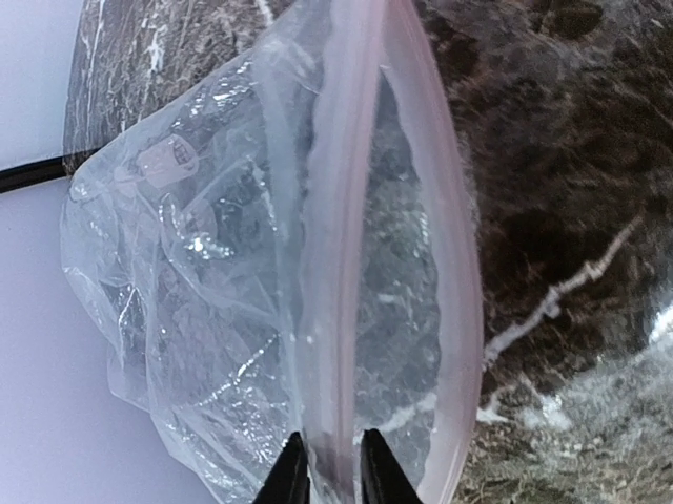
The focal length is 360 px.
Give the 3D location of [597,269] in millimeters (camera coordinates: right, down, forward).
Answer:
(73, 4, 78)

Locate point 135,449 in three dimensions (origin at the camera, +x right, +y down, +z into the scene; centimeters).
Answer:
(-27.3, 27.9, 40.9)

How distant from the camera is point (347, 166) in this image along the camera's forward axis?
117mm

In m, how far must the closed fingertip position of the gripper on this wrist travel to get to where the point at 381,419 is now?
0.067

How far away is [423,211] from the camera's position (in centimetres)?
11.0

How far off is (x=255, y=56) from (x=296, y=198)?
0.214 ft

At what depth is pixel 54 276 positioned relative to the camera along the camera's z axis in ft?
1.501

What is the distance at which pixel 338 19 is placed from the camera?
104 mm

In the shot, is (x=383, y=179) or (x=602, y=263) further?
(x=383, y=179)

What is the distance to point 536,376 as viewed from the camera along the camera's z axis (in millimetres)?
98

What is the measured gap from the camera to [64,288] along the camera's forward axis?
1.504ft

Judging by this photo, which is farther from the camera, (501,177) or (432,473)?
(432,473)

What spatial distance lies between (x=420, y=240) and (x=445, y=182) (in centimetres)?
2.2

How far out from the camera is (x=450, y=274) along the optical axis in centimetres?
11.0

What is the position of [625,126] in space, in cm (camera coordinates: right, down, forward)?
(7.3, -3.1, 6.4)

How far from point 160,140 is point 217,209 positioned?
0.224 ft

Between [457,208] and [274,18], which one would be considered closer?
[457,208]

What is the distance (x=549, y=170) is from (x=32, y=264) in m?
0.648

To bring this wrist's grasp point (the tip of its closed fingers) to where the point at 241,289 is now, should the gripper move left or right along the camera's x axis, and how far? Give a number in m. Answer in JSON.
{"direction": "left", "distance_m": 0.045}

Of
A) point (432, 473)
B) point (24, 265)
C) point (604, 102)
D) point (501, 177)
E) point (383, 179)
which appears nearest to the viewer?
point (604, 102)

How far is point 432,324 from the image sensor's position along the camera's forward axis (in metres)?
0.120

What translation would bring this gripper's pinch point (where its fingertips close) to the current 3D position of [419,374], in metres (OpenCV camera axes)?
(0.033, -0.008, 0.038)

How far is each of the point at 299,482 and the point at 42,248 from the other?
0.616 meters

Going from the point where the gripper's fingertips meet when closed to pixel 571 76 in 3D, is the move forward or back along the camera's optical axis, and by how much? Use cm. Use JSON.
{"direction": "back", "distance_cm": 2.3}

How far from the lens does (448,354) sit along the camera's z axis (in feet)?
0.390

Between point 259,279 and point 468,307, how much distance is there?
9.4 centimetres

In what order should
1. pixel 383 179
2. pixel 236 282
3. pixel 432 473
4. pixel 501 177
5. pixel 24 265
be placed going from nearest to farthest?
1. pixel 501 177
2. pixel 383 179
3. pixel 432 473
4. pixel 236 282
5. pixel 24 265
